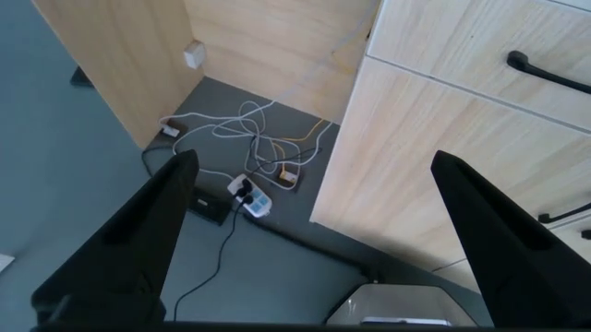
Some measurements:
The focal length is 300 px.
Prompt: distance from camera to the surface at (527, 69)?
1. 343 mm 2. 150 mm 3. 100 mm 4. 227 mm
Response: 1. 343 mm

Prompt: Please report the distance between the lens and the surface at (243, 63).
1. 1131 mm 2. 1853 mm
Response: 1. 1131 mm

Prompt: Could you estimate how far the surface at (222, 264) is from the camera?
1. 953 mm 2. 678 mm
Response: 1. 953 mm

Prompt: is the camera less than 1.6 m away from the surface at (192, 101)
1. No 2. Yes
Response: 2. Yes

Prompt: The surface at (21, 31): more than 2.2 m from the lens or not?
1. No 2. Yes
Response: 1. No

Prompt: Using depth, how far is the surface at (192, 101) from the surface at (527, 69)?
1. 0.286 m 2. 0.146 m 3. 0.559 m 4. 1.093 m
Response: 4. 1.093 m

